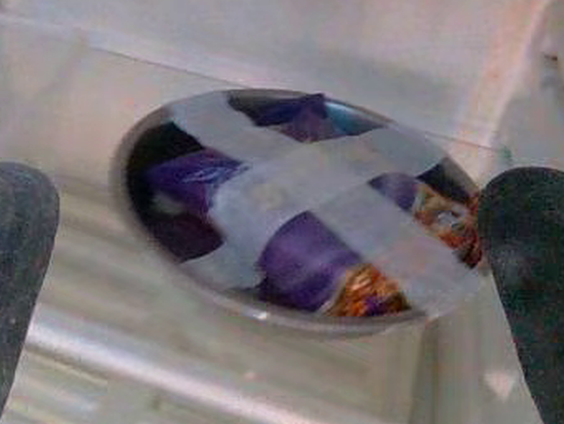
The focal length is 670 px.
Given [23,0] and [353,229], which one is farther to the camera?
[23,0]

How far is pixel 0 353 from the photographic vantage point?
79mm

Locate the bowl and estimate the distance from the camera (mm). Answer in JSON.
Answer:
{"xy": [303, 216], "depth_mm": 252}

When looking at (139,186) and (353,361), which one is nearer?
(139,186)

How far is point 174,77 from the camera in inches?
17.18

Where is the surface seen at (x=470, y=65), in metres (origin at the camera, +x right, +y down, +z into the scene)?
(0.107, -0.085, 0.389)

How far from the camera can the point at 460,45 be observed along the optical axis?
0.384 m

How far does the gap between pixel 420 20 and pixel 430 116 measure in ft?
0.202

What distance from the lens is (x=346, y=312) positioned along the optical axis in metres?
0.229

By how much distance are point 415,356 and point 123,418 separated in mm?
189

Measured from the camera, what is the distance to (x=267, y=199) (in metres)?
0.256

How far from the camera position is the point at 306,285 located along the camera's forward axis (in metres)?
0.233

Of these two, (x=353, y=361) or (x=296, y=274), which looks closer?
(x=296, y=274)

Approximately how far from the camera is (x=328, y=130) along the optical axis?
315 mm

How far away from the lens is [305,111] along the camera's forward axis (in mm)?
323

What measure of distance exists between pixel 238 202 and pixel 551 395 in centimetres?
17.3

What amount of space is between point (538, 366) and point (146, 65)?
38.6cm

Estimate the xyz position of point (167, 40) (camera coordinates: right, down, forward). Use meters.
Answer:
(-0.076, -0.113, 0.425)
